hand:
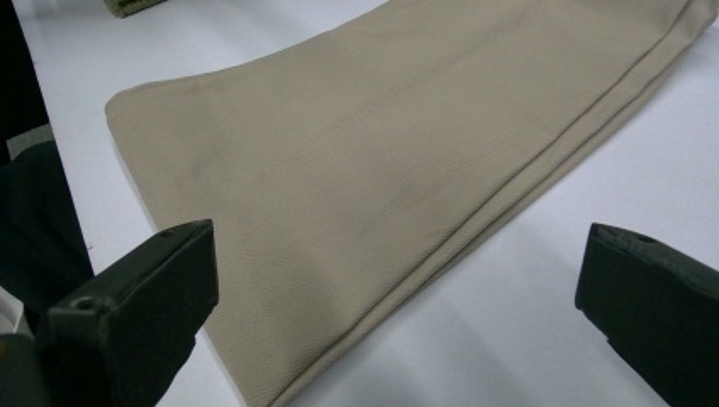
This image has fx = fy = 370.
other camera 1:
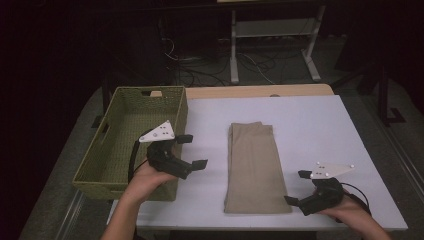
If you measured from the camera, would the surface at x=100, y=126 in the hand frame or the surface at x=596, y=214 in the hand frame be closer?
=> the surface at x=596, y=214 in the hand frame
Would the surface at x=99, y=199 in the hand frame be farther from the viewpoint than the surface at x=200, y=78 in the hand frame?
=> no
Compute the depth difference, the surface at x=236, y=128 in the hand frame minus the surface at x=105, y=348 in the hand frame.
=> approximately 141 mm
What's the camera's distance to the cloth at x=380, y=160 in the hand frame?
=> approximately 172 mm
